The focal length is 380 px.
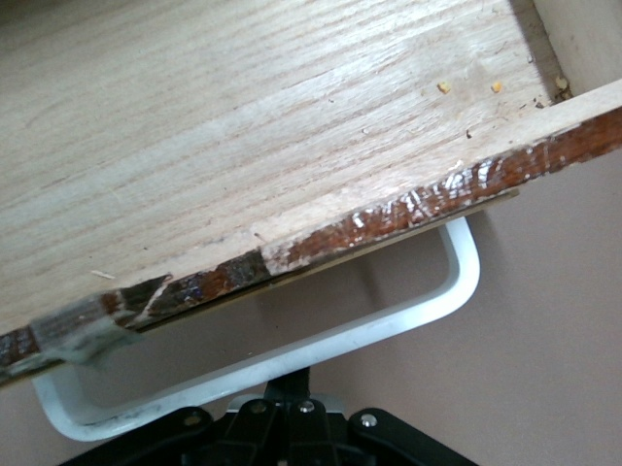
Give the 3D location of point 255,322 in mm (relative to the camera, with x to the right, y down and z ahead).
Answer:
(-44, 64, 281)

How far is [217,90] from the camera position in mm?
170

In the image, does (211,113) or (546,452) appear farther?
(546,452)

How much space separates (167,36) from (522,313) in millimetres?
273

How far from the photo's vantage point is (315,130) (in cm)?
16.6

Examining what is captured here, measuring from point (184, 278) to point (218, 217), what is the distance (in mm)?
67

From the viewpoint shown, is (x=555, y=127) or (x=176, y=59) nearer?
(x=555, y=127)

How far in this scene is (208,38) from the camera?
0.169m

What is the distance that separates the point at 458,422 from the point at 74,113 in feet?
0.973

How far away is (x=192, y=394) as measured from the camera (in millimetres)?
138

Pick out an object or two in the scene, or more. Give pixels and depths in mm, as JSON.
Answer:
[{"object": "white handle", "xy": [389, 324], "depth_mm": 132}]

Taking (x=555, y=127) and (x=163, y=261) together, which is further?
(x=163, y=261)

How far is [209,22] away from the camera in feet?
0.555

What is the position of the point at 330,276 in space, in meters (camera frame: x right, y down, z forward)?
(0.012, 0.029, 0.277)

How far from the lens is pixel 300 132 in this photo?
167 mm

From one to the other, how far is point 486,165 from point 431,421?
0.229 meters

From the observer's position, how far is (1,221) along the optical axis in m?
0.178

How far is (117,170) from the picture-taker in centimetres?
17.4
